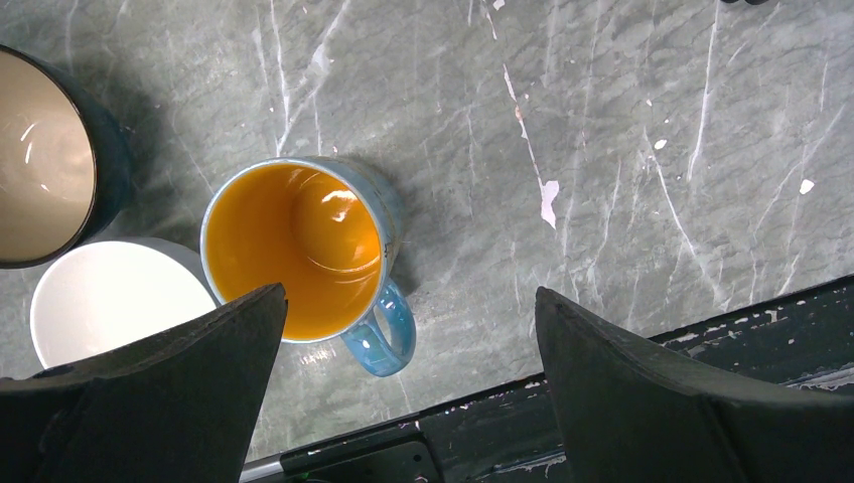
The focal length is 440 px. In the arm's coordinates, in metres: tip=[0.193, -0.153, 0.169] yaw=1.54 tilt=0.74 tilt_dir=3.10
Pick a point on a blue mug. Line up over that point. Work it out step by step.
Blue mug: pixel (250, 208)
Where the gripper would land: (415, 234)
Gap right in the image ≈ -0.085 m
Gap up in the image ≈ 0.022 m
Image right, in the arm's axes = (cos(yaw), sin(yaw)) = (cos(1.54), sin(1.54)) = (0.031, 1.000)
Image up, in the arm's axes = (-sin(yaw), cos(yaw)) = (-1.000, 0.031)
Move = gap right * image right + gap up * image up = -0.085 * (0.031, 1.000) + 0.022 * (-1.000, 0.031) = (-0.025, -0.084) m
Goal = tip + move = (0.193, -0.153) + (-0.025, -0.084) = (0.168, -0.237) m
Distance to move = sqrt((-0.025)^2 + (-0.084)^2) = 0.088 m
Lined up before moving (within 0.02 m)? 0.088 >= 0.02, so no
